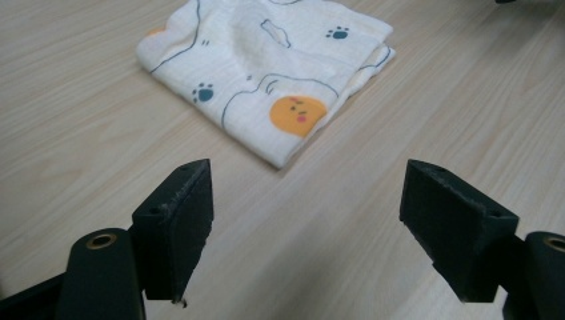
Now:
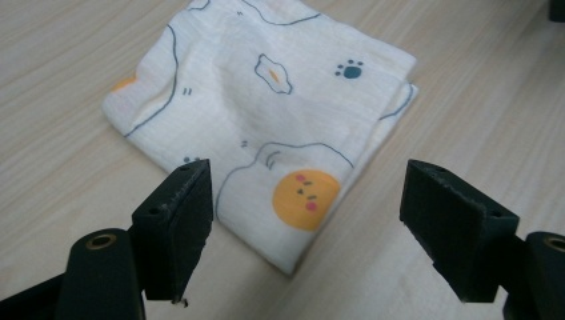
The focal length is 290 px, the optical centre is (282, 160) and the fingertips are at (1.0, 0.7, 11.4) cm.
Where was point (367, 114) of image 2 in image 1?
[350, 62]
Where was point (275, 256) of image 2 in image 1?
[269, 152]
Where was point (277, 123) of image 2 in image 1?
[276, 60]
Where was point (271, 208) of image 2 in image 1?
[268, 118]
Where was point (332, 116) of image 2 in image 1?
[322, 61]
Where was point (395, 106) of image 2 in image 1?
[375, 61]
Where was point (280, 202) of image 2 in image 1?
[276, 114]
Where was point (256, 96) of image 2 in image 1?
[260, 42]
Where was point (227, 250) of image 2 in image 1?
[229, 154]
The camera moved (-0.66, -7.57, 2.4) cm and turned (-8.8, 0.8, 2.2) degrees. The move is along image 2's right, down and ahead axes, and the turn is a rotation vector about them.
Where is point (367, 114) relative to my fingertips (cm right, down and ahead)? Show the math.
Same point in image 1: (350, 62)
Lens distortion: small
With the camera's turn undone = (350, 62) rotated by (8.8, -0.8, -2.2) degrees = (345, 7)
Shift in y = 7 - 114 = -107 px
Pixels from centre = 7 - 160 = -153 px
Depth = (focal length · move down - pixels from centre · move ahead) / shift = (290 · (-7.57) - (-153) · 2.4) / (-107) = (-2195.3 - (-367.2)) / (-107) = -1828.1 / (-107) = 17.1 cm
Right of the camera = (x - centre x) · depth / focal length = (367 - 282) · 17.1 / 290 = 5.0 cm
Down from the camera = (y - centre y) · depth / focal length = (114 - 160) · 17.1 / 290 = -2.7 cm
Offset = (right, down, depth) - fingertips = (5.0, -2.7, 17.1) - (1.0, 0.7, 11.4) = (4.0, -3.4, 5.7) cm
Would closing now pinch that exact spot? no
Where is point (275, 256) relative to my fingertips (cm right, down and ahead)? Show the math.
Same point in image 1: (269, 152)
Lens distortion: small
With the camera's turn undone = (269, 152) rotated by (8.8, -0.8, -2.2) degrees = (264, 107)
Shift in y = 107 - 256 = -149 px
Pixels from centre = 107 - 160 = -53 px
Depth = (focal length · move down - pixels from centre · move ahead) / shift = (290 · (-7.57) - (-53) · 2.4) / (-149) = (-2195.3 - (-127.2)) / (-149) = -2068.1 / (-149) = 13.9 cm
Right of the camera = (x - centre x) · depth / focal length = (275 - 282) · 13.9 / 290 = -0.3 cm
Down from the camera = (y - centre y) · depth / focal length = (256 - 160) · 13.9 / 290 = 4.6 cm
Offset = (right, down, depth) - fingertips = (-0.3, 4.6, 13.9) - (1.0, 0.7, 11.4) = (-1.3, 3.9, 2.5) cm
Would closing now pinch that exact spot? no
